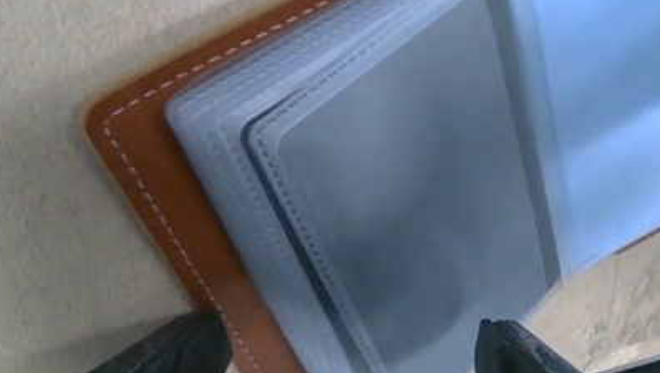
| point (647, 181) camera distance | 0.173 m |
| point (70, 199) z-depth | 0.127 m |
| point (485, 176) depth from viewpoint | 0.144 m |
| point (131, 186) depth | 0.125 m |
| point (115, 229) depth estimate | 0.134 m |
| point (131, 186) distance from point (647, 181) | 0.123 m |
